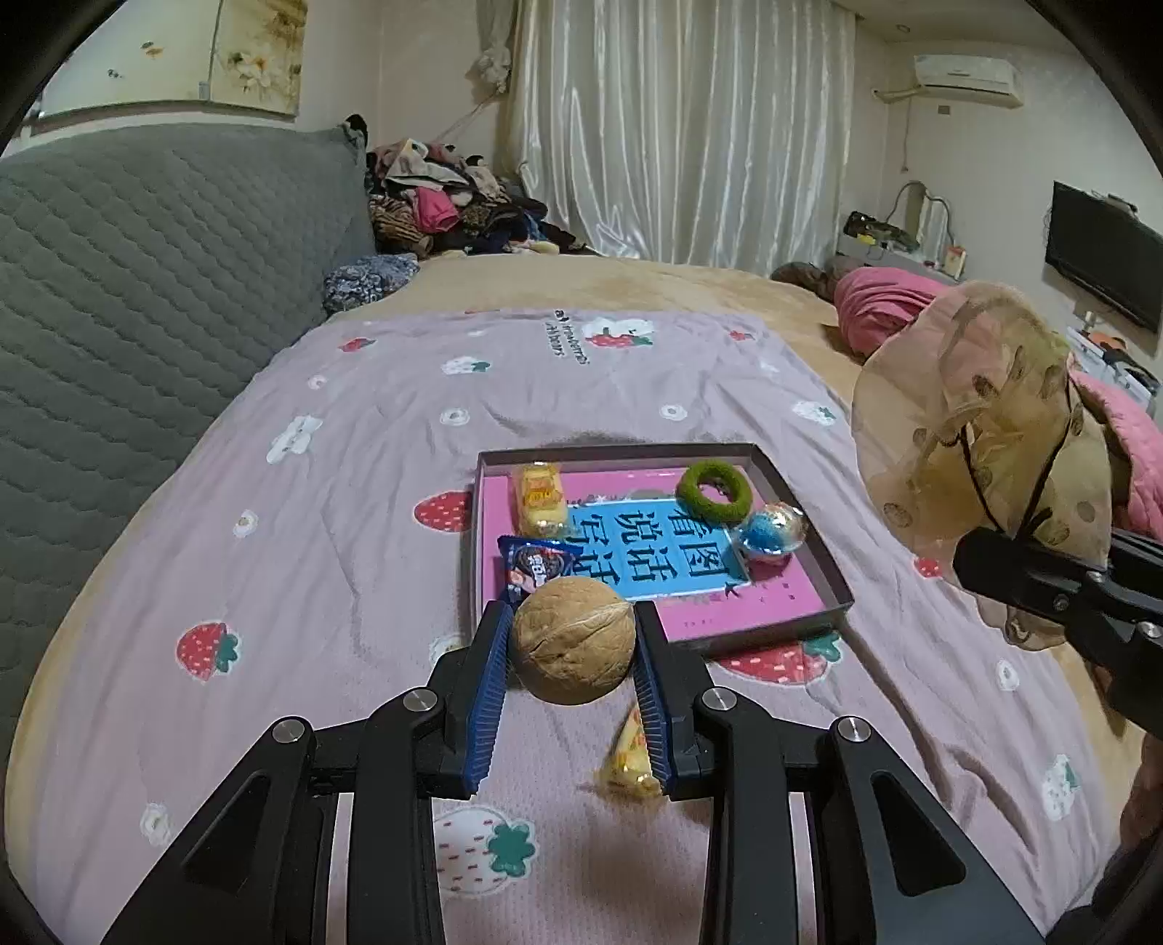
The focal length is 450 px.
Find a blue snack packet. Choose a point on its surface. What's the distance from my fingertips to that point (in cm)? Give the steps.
Where the fingertips would meet: at (573, 615), depth ≈ 13.1 cm
Blue snack packet: at (535, 563), depth ≈ 34.3 cm
Ahead = object depth - fingertip depth = 34.3 - 13.1 = 21.2 cm
Right of the fingertips ≈ -3.0 cm
Down from the fingertips ≈ 1.5 cm
Distance = sqrt(ahead^2 + right^2 + down^2) = sqrt(21.2^2 + (-3.0)^2 + 1.5^2) = 21.5 cm
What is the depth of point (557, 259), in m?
1.359
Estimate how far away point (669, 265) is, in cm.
138.3
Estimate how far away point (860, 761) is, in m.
0.056
